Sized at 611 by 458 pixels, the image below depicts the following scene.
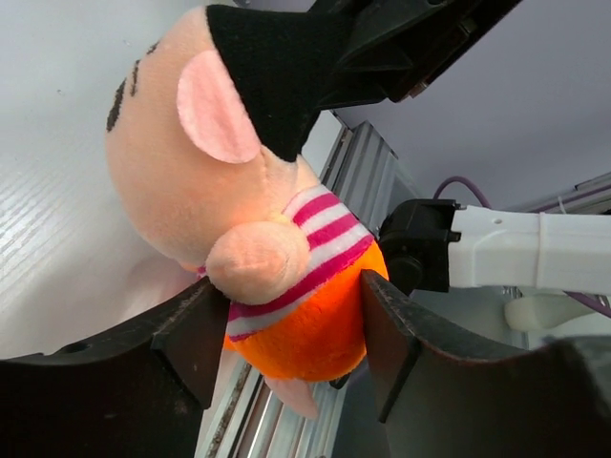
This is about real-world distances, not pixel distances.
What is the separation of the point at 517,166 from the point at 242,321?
601 millimetres

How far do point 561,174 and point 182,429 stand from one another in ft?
2.208

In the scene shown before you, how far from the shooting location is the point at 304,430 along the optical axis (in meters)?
0.339

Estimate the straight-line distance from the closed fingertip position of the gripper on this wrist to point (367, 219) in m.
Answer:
0.381

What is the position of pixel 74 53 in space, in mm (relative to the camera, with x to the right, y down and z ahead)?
(-193, -149, 305)

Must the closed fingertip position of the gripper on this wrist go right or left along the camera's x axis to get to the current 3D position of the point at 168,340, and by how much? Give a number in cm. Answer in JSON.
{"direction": "left", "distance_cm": 2.5}

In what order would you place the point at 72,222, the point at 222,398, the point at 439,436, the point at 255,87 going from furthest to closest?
the point at 222,398, the point at 72,222, the point at 255,87, the point at 439,436

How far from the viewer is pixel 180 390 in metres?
0.090

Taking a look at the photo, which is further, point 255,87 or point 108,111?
point 108,111

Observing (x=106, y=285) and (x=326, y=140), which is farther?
(x=326, y=140)

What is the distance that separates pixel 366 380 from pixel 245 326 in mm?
322

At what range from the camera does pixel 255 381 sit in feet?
1.075

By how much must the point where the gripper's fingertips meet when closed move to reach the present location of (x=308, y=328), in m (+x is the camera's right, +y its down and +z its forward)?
(0.006, 0.018, -0.016)

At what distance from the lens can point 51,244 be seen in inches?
9.81

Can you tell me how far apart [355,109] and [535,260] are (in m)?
0.399

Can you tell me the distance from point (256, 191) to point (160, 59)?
48 mm

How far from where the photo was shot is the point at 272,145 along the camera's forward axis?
0.118 metres

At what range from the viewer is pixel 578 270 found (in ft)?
0.912

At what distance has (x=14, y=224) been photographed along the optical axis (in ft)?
0.782

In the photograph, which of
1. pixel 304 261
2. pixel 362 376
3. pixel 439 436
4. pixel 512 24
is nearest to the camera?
pixel 439 436

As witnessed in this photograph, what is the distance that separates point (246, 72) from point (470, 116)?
538 millimetres

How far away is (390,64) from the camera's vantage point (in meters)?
0.164

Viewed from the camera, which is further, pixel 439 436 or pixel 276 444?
pixel 276 444

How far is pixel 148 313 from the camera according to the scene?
0.319 feet

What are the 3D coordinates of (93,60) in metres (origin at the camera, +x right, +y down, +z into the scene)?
(-0.183, -0.148, 0.315)

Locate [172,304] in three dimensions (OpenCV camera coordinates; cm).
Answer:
(-3.8, 2.0, 10.3)

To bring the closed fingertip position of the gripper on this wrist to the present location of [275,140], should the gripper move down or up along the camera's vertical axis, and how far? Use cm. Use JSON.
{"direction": "up", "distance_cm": 4.6}
